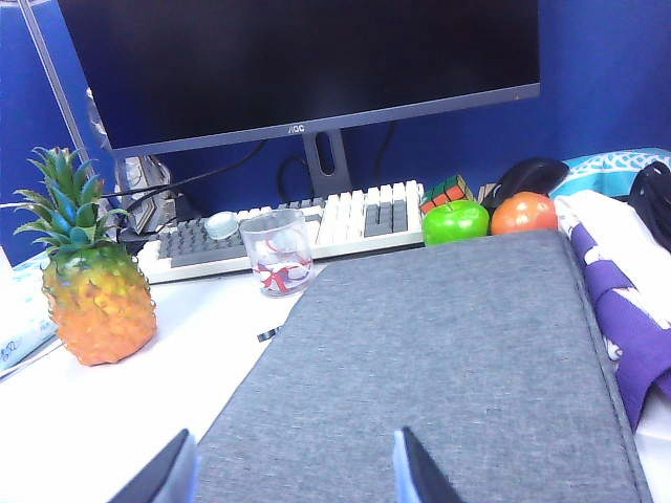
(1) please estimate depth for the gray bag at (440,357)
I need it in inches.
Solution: Around 14.7 inches.
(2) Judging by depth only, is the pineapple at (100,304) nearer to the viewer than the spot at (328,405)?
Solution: No.
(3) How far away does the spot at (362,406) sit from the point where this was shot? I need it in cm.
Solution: Around 34.5 centimetres.
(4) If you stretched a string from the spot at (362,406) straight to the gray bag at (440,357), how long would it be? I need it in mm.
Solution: Around 74 millimetres.
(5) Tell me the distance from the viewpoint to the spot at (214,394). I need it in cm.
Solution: Around 43.1 centimetres.
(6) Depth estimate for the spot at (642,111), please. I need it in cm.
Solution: Around 64.1 centimetres.
